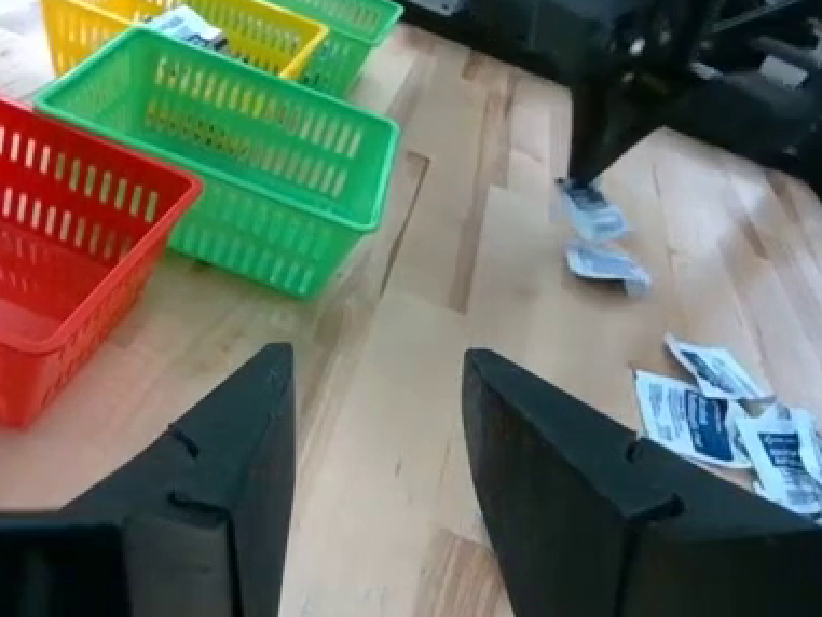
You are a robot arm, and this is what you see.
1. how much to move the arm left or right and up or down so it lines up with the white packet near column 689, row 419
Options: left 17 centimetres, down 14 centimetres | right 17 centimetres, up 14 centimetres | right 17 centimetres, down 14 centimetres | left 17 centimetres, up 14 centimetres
right 17 centimetres, down 14 centimetres
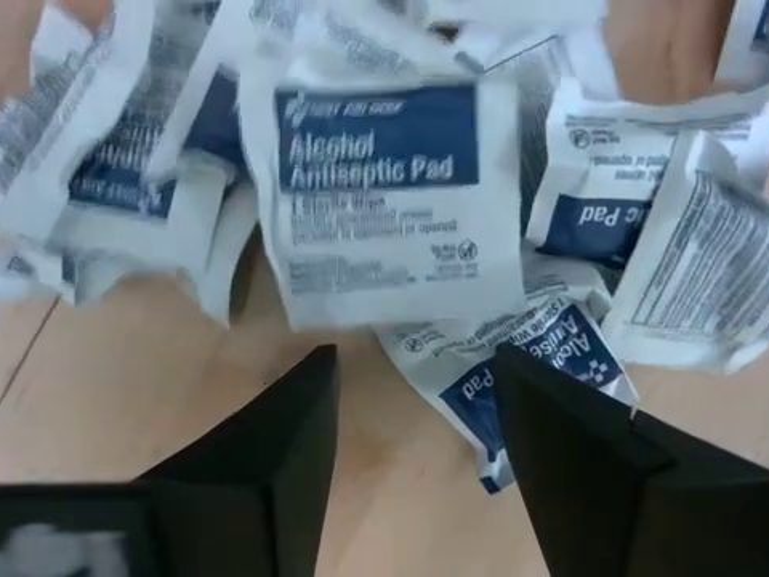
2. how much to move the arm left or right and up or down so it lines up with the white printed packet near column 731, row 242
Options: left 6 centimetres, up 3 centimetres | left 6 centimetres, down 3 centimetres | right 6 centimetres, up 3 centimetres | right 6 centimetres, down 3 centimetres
right 6 centimetres, up 3 centimetres
